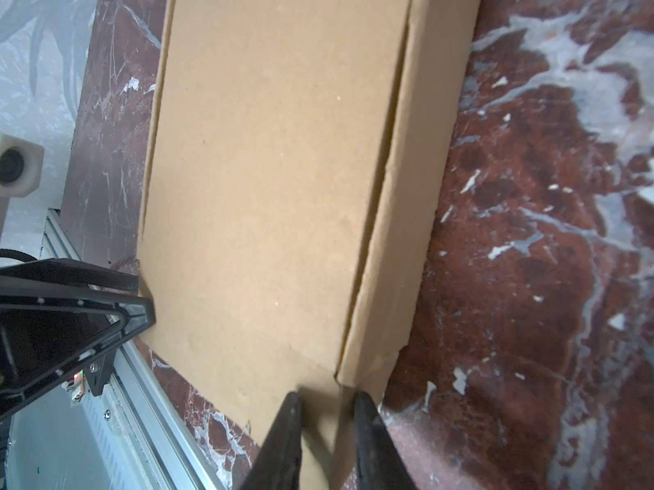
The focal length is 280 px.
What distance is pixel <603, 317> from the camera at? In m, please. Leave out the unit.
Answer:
0.088
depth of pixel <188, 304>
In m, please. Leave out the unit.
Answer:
0.135
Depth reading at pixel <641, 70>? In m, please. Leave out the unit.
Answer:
0.087
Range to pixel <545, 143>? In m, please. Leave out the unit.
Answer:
0.099
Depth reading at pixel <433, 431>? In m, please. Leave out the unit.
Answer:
0.113
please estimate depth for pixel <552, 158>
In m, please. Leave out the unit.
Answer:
0.098
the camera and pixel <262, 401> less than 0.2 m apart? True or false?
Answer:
True.
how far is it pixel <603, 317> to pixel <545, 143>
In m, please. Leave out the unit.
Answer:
0.057
